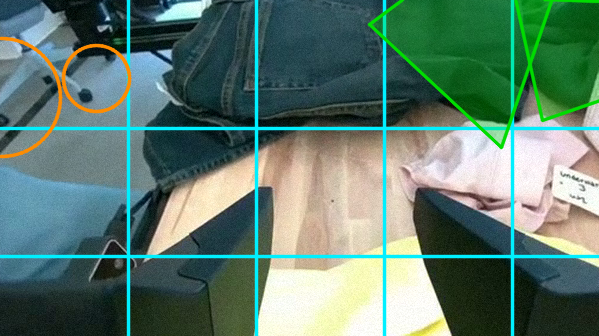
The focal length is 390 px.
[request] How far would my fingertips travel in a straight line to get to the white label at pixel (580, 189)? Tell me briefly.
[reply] About 12.3 inches from the white label at pixel (580, 189).
